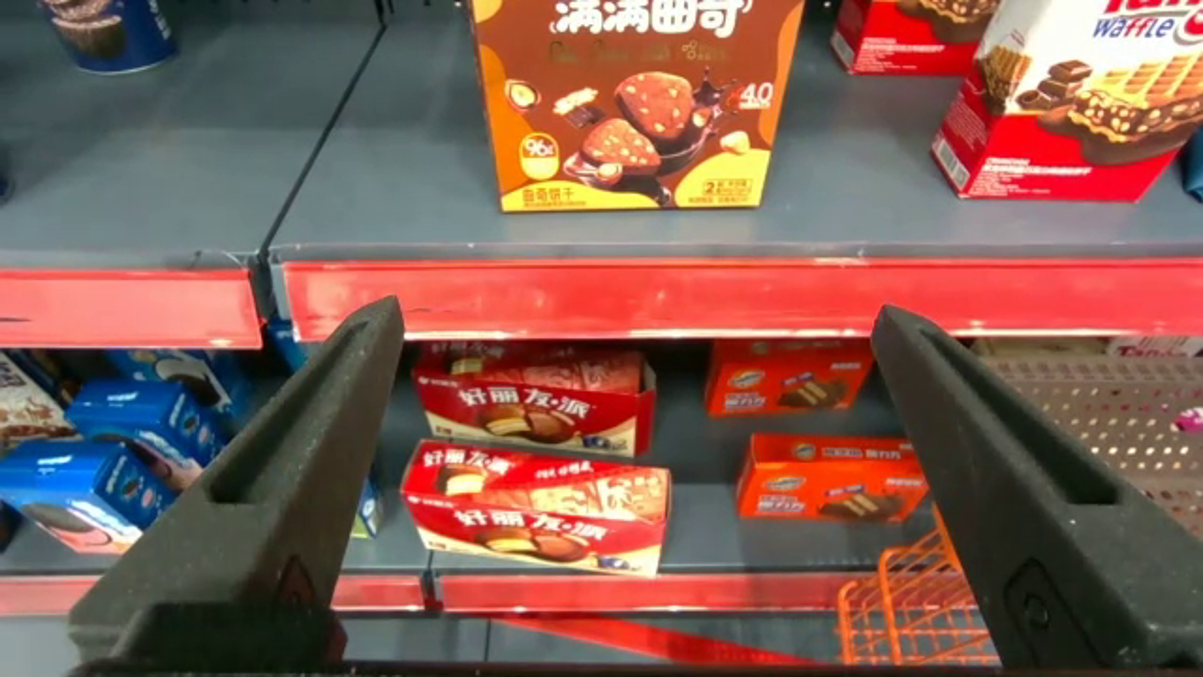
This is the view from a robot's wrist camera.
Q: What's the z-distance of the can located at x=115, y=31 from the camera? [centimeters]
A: approx. 38.3 centimetres
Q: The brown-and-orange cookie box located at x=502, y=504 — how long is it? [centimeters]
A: approx. 22.1 centimetres
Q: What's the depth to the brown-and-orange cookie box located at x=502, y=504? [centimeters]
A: approx. 50.1 centimetres
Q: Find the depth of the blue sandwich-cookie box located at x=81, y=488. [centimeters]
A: approx. 49.3 centimetres
